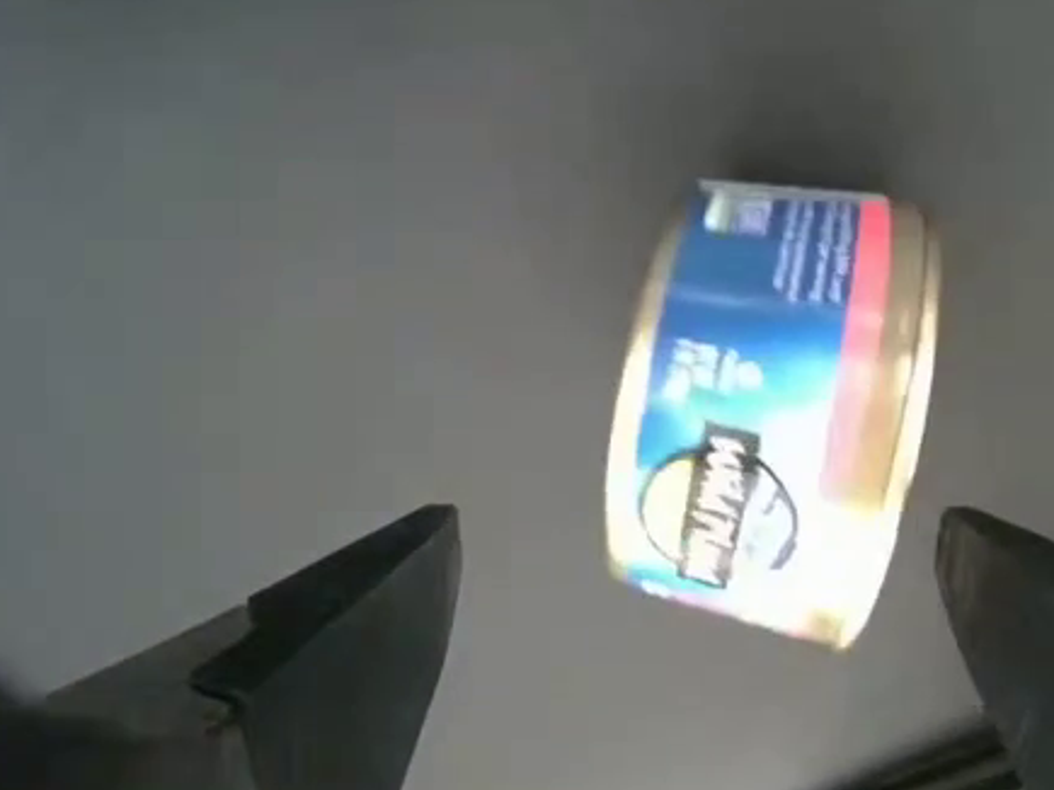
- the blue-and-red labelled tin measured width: 4.6 cm
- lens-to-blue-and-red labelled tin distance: 11.7 cm
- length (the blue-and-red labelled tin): 7.3 cm
